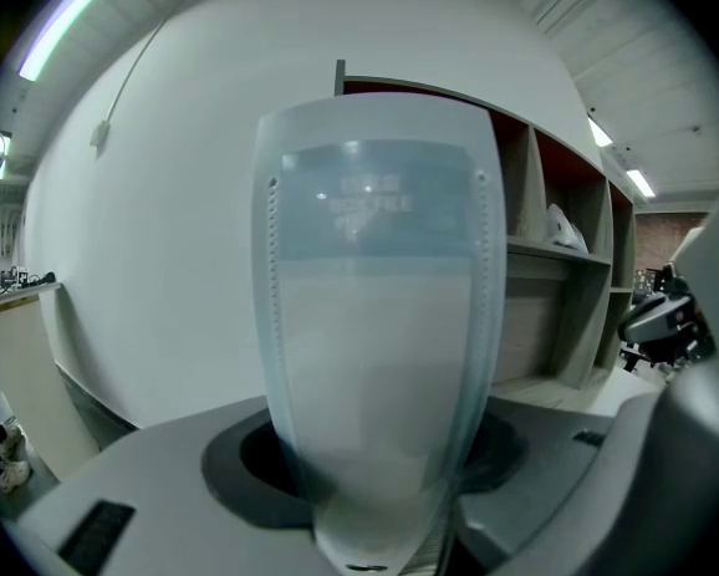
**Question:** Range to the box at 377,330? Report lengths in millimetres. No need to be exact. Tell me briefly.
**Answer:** Around 58 millimeters.

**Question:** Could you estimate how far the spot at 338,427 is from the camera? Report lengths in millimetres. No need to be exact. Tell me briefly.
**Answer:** Roughly 62 millimeters from the viewpoint.

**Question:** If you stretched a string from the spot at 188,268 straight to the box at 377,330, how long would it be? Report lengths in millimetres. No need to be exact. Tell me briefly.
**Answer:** It comes to 472 millimeters.

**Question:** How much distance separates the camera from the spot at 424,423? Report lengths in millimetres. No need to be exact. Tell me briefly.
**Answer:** About 60 millimeters from the camera.

